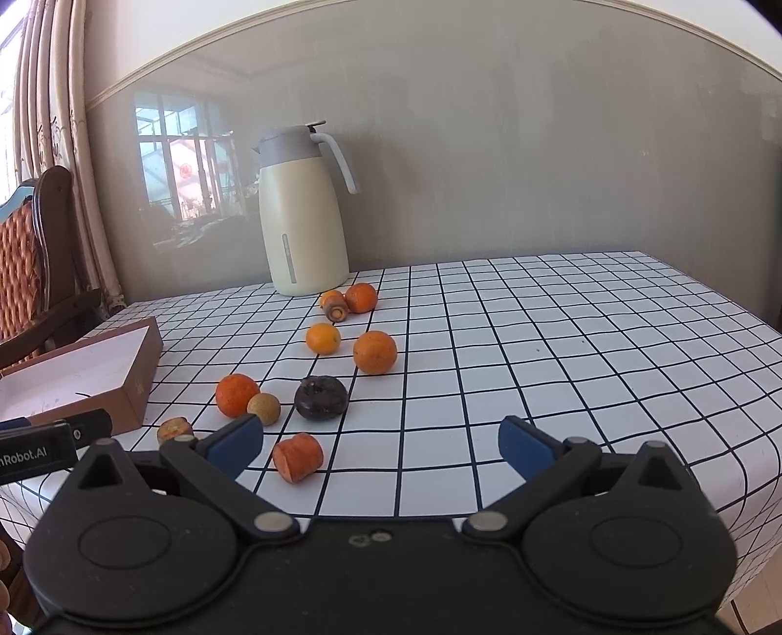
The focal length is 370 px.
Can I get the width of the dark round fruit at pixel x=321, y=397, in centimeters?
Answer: About 4.3 centimeters.
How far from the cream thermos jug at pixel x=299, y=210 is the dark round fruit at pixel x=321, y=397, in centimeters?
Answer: About 35.3 centimeters.
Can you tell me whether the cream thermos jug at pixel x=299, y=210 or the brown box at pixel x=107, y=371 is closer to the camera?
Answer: The brown box.
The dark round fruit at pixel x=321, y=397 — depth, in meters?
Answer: About 0.274 meters.
